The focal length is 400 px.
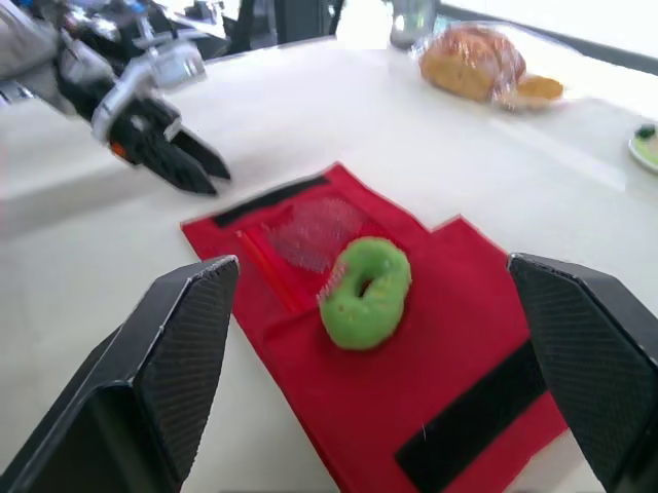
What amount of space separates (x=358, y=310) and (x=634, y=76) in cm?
69.6

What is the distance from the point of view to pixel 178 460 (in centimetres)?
6.6

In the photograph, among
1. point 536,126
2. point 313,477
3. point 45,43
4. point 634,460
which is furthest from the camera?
point 536,126

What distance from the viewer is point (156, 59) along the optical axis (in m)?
0.36

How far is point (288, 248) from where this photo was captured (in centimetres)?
34.1

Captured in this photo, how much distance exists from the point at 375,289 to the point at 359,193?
0.16 m

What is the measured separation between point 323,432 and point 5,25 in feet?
1.31

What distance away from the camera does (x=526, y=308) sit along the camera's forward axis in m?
0.10

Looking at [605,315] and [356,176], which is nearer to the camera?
[605,315]

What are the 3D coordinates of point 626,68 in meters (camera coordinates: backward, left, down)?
(-0.648, -0.483, -0.292)

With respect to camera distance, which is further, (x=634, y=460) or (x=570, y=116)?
(x=570, y=116)

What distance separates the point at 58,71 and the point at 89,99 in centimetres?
3.5

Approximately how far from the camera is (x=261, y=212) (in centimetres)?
38.1

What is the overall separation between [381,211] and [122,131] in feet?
0.80

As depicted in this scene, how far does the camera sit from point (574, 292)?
74 mm

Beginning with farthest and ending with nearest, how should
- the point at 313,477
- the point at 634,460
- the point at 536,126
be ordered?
the point at 536,126 → the point at 313,477 → the point at 634,460

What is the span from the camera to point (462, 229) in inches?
13.66

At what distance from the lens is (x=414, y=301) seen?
0.29 m

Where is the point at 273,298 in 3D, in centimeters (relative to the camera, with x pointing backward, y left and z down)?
(-30.4, 4.4, 3.9)

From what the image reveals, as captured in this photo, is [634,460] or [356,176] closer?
[634,460]

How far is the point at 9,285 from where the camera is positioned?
320 millimetres

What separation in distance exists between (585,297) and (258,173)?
39.0cm

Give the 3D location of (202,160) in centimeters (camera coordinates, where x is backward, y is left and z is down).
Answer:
(-40.6, 13.2, -8.7)
